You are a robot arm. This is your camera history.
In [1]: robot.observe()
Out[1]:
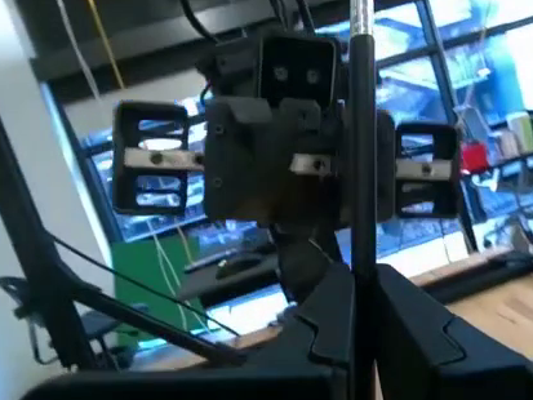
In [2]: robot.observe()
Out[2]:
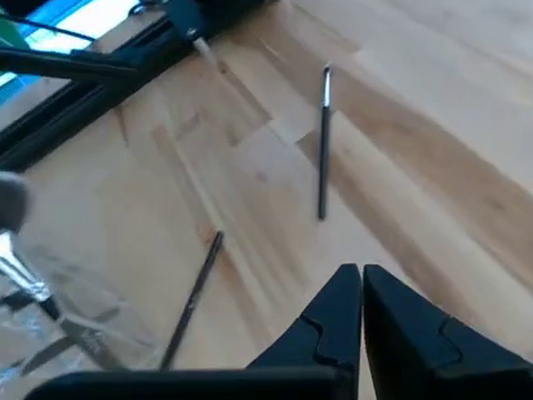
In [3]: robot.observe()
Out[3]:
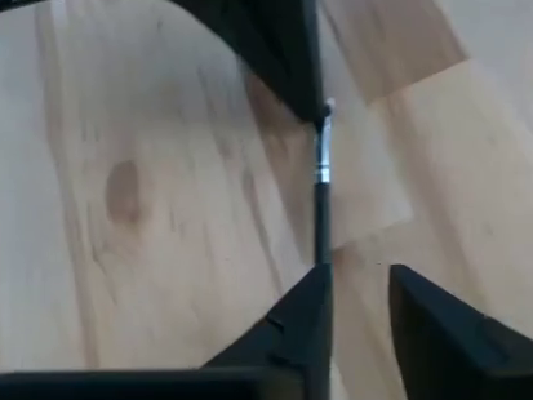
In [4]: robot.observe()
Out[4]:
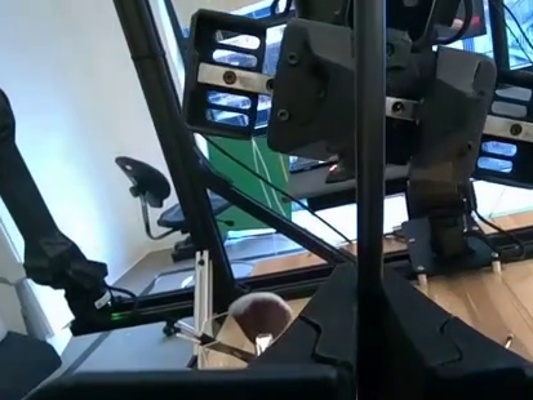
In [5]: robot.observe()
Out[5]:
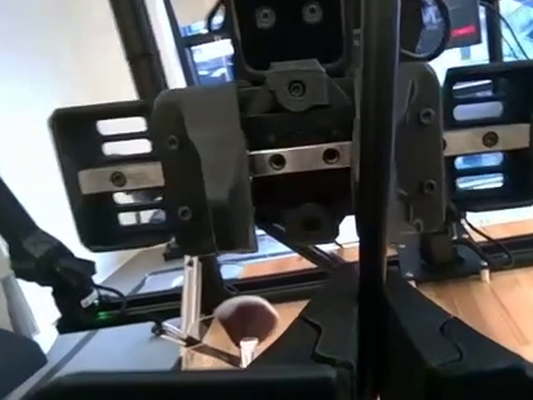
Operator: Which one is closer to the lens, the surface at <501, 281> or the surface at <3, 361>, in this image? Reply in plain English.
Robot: The surface at <501, 281> sits closer.
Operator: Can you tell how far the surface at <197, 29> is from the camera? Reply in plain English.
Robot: Approximately 339cm.
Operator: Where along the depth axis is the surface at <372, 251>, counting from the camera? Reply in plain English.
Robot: 9cm or so.
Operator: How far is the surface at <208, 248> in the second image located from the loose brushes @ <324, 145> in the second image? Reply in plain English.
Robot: Roughly 12cm in a straight line.
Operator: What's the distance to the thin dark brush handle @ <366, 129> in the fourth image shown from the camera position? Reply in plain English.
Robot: 8cm.
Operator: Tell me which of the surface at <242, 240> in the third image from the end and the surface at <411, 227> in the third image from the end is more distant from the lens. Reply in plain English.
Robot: The surface at <242, 240> in the third image from the end, by depth.
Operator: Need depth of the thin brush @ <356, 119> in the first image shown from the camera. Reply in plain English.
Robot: Estimated at 10cm.
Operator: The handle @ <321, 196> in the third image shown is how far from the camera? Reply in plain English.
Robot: Around 15cm.
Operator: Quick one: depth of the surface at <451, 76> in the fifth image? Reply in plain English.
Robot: 15cm from the camera.
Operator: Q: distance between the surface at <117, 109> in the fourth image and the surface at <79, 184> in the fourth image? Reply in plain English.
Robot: I get 63cm.
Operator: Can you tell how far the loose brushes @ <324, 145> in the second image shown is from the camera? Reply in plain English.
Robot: 32cm from the camera.
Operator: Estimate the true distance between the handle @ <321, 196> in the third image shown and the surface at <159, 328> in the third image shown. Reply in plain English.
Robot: It's about 8cm.
